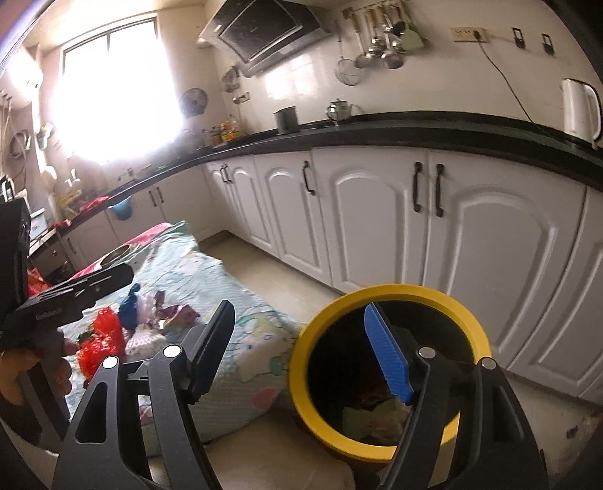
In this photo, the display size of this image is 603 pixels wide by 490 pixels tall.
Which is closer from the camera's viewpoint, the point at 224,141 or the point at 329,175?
the point at 329,175

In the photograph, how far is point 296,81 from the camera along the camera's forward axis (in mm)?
1236

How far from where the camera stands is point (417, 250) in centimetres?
58.1

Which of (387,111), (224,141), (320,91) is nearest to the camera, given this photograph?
(387,111)

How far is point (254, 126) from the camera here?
1.818 meters

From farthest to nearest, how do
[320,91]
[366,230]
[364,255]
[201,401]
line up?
[320,91] → [364,255] → [366,230] → [201,401]

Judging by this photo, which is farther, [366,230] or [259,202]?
[259,202]

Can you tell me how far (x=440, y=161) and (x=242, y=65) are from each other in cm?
174.7

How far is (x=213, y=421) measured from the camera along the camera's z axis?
0.669 feet

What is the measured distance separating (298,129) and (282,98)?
445mm

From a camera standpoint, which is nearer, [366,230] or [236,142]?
[366,230]

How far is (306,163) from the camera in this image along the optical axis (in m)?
0.758

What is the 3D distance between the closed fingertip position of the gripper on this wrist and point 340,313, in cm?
23.9

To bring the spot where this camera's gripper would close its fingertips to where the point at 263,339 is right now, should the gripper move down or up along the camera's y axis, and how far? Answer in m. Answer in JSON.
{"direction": "down", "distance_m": 0.077}

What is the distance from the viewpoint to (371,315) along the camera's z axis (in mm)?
109

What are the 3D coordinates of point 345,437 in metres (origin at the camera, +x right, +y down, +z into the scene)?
(0.048, 0.198, 0.178)

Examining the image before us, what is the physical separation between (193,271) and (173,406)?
415 millimetres

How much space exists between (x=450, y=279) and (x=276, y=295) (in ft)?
2.828

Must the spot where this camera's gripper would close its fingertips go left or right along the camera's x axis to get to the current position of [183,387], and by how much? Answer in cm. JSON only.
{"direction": "left", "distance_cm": 4.1}

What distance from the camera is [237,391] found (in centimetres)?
22.5

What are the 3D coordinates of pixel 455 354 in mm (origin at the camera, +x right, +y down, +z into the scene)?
(238, 164, 266)

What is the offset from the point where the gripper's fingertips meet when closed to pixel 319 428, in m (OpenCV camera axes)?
(0.020, 0.157, 0.062)

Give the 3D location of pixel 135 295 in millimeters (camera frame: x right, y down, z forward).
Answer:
(-277, 80, 312)

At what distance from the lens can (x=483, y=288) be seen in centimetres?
44.8

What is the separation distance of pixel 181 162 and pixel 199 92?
878 millimetres

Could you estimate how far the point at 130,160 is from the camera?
160.9 cm

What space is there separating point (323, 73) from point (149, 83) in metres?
1.753
